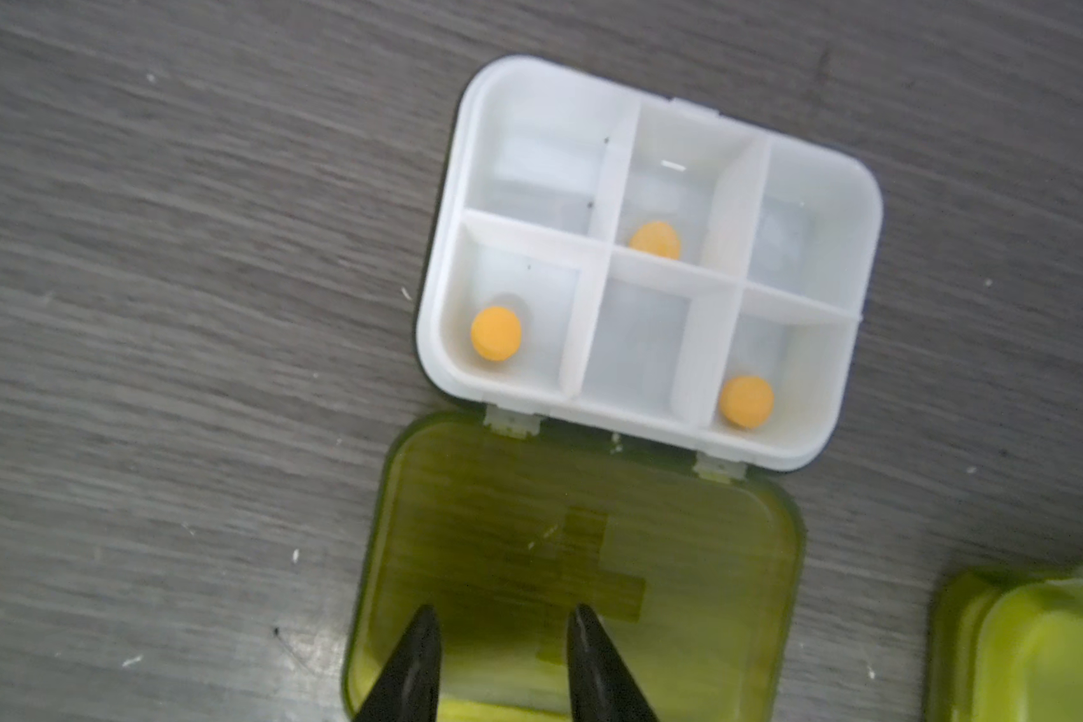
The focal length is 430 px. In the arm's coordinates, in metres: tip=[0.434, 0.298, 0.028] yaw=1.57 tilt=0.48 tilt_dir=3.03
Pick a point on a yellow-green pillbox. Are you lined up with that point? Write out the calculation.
Yellow-green pillbox: at (651, 260)
Where the gripper would land: (517, 604)
Gap right in the image ≈ 0.027 m
Gap up in the image ≈ 0.075 m
Image right, in the arm's axes = (cos(yaw), sin(yaw)) = (cos(1.57), sin(1.57)) = (0.001, 1.000)
Image up, in the arm's axes = (-sin(yaw), cos(yaw)) = (-1.000, 0.001)
Move = gap right · image right + gap up · image up = 0.027 · (0.001, 1.000) + 0.075 · (-1.000, 0.001) = (-0.075, 0.027) m
Target = tip + move = (0.434, 0.298) + (-0.075, 0.027) = (0.359, 0.325) m
Length of the move = √((-0.075)² + 0.027²) = 0.080 m
Lined up (within 0.02 m)? 0.080 ≥ 0.02, so no
